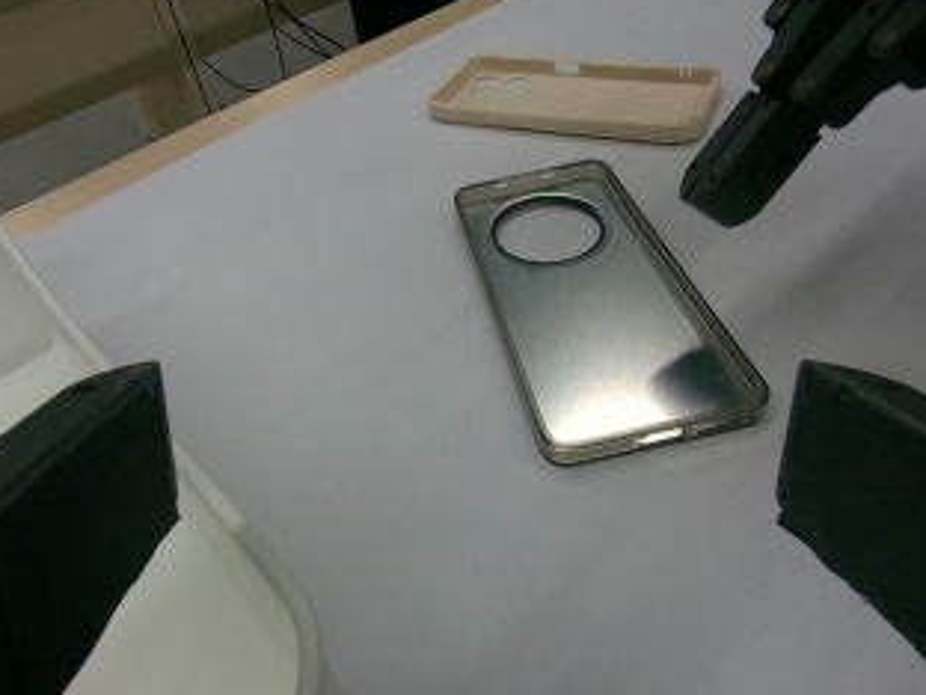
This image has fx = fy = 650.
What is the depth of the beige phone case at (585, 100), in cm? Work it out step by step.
Actual size: about 17.2 cm
Edge pixels: (435, 92), (713, 108)
Apparent size = sqrt((713 - 435)^2 + (108 - 92)^2) = 278 px
Depth = focal length * actual size / apparent size = 650 * 17.2 / 278 = 40.2 cm
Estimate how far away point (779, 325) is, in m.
0.25
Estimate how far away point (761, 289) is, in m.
0.27
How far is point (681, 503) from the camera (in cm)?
20.1
